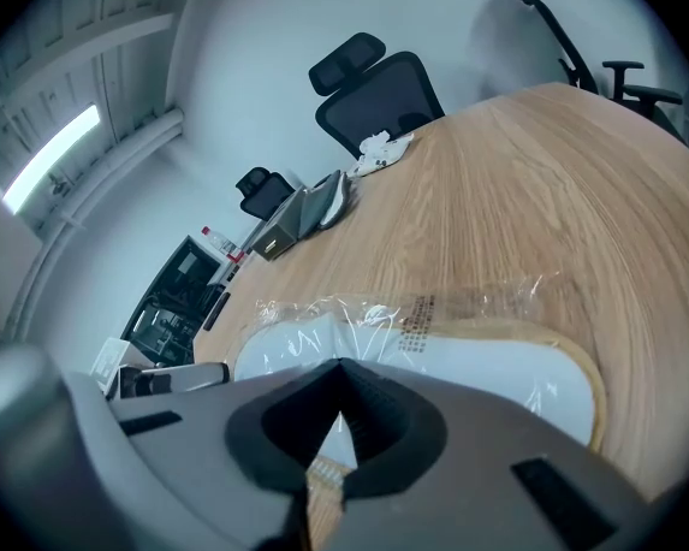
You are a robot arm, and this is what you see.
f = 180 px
Question: Check which of the point at (277,291) and the slipper @ (498,369) is farther from the camera. Use a full sentence.
Answer: Given the point at (277,291) and the slipper @ (498,369), the farther one from the lens is the point at (277,291).

Question: Which is closer to where the photo was taken from, the point at (469,314) or the point at (182,255)? Use a full sentence.
Answer: In this photo, of the point at (469,314) and the point at (182,255), the one closer to the camera is the point at (469,314).

Question: Which is nearer in depth, the point at (409,231) or the point at (194,193)? Use a full sentence.
Answer: Comparing the point at (409,231) with the point at (194,193), the nearer to the camera is the point at (409,231).

Question: How far is the point at (277,291) away from the point at (416,200)? Use a full sentence.
Answer: The 3D distance between the point at (277,291) and the point at (416,200) comes to 0.269 m.

